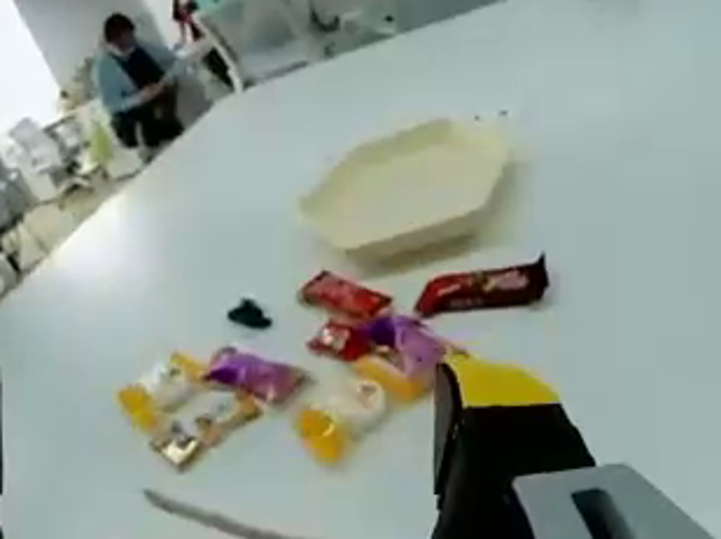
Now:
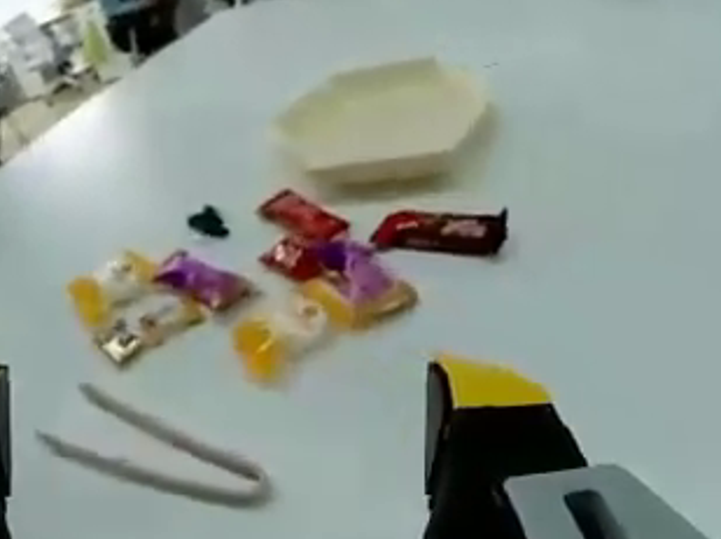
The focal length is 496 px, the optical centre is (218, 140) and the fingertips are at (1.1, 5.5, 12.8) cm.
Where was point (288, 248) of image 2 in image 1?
[334, 330]
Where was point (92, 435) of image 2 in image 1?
out of view
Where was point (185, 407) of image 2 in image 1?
[254, 500]
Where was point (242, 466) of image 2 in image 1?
out of view
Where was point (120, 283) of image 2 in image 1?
[169, 386]
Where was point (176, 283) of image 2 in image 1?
[227, 380]
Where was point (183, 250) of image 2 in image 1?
[229, 347]
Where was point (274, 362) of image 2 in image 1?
[340, 445]
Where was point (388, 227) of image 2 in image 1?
[430, 294]
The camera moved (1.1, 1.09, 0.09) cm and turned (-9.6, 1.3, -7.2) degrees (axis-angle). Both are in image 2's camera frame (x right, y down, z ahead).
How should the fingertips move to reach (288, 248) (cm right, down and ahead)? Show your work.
Match in image 1: (334, 330)
Lens distortion: too large to triangulate
Depth ~ 34.3 cm
Right of the camera ~ 4.9 cm
Down from the camera ~ 7.7 cm
From the fingertips = (right, down, depth) - fingertips = (4.9, 7.7, 34.3) - (1.1, 5.5, 12.8) = (3.8, 2.2, 21.5) cm
Between the fingers? no
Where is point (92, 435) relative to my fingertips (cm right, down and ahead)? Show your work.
Match in image 1: out of view, so can't triangulate
Depth ~ 25.4 cm
Right of the camera ~ -7.6 cm
Down from the camera ~ 17.8 cm
From the fingertips = (right, down, depth) - fingertips = (-7.6, 17.8, 25.4) - (1.1, 5.5, 12.8) = (-8.7, 12.3, 12.6) cm
Between the fingers? no
